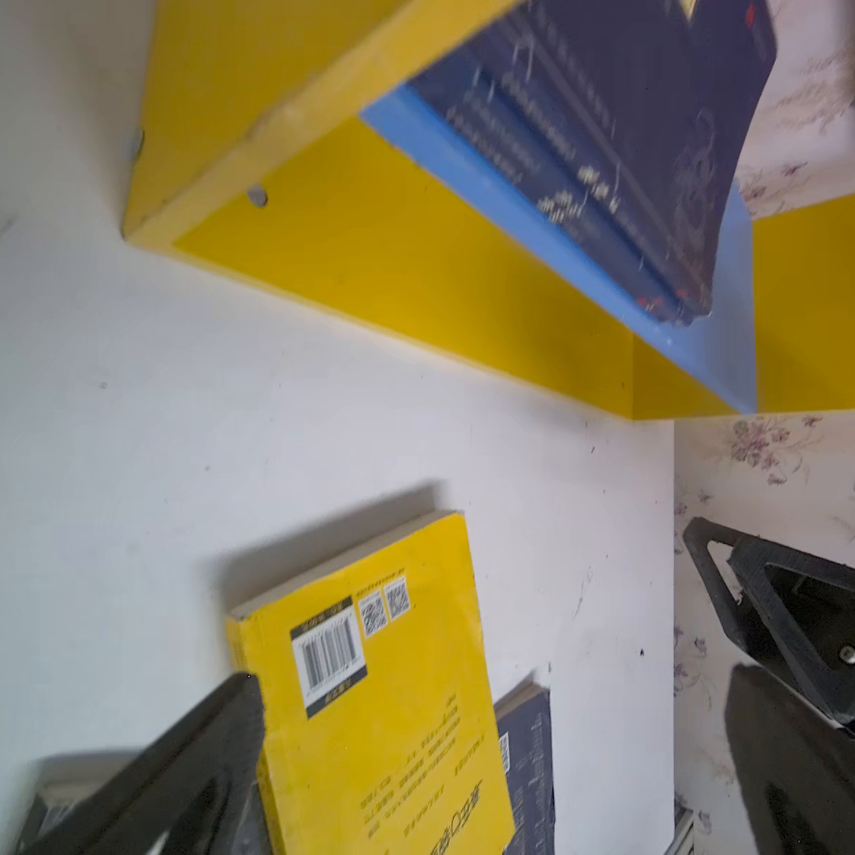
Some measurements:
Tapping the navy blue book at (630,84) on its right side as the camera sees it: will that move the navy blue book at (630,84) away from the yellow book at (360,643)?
no
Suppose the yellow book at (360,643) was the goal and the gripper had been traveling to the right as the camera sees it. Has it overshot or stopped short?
overshot
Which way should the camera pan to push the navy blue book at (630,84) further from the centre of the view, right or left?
left
